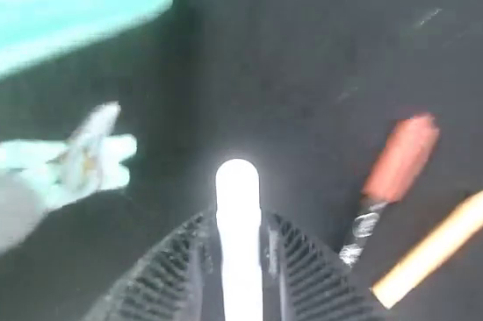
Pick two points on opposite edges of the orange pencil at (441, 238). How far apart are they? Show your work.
Actual span ≈ 1.8 cm
Opposite edges: (433, 229), (454, 253)
Span in pixels = √((454 - 433)² + (253 - 229)²) = 32 px
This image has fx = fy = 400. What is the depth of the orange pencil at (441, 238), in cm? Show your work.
Depth = focal length · actual span / span in pixels = 400 · 1.8 / 32 = 22.5 cm
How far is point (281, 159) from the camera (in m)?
0.196
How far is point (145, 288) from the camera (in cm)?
9.6
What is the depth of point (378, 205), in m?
0.199
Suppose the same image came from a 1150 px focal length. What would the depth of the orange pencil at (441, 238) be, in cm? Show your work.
Depth = focal length · actual span / span in pixels = 1150 · 1.8 / 32 = 64.7 cm
